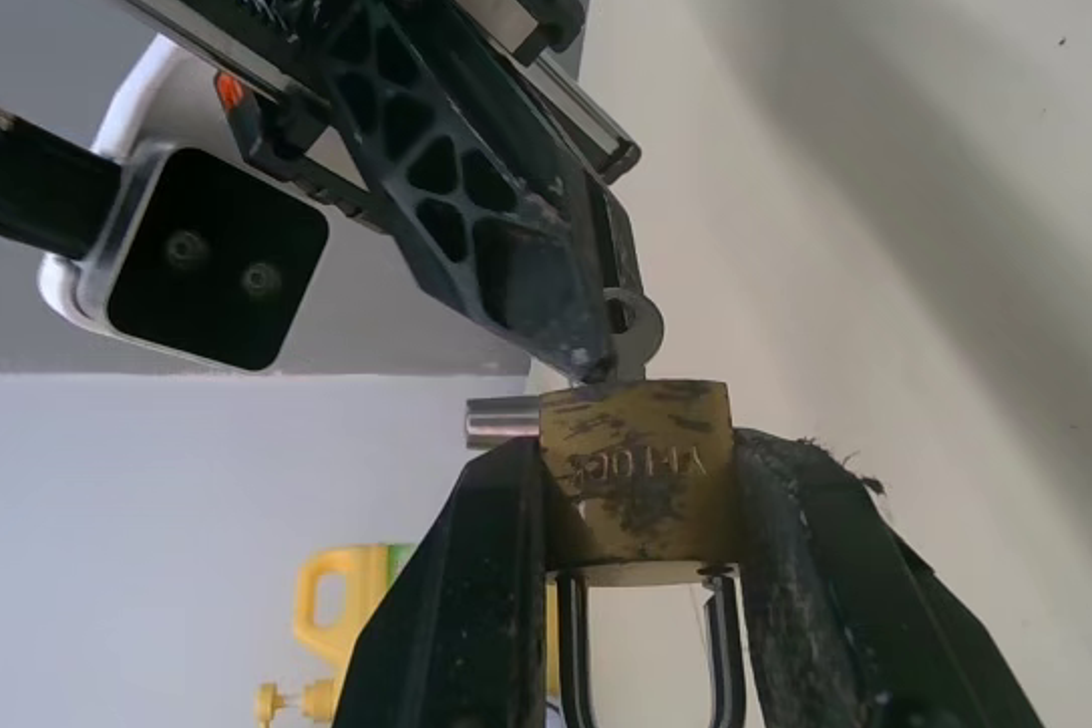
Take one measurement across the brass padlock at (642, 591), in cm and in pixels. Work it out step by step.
Real size ≈ 2.1 cm
Edges: (559, 597), (734, 586)
Size in the image = √((734 - 559)² + (597 - 586)²) = 175 px
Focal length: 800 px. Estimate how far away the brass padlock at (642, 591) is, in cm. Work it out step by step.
Distance = focal length · real size / size in the image = 800 · 2.1 / 175 = 9.6 cm
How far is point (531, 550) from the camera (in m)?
0.075
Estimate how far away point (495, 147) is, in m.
0.105
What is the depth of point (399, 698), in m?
0.061
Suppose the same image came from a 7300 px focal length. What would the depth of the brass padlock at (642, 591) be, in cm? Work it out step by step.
Distance = focal length · real size / size in the image = 7300 · 2.1 / 175 = 87.6 cm
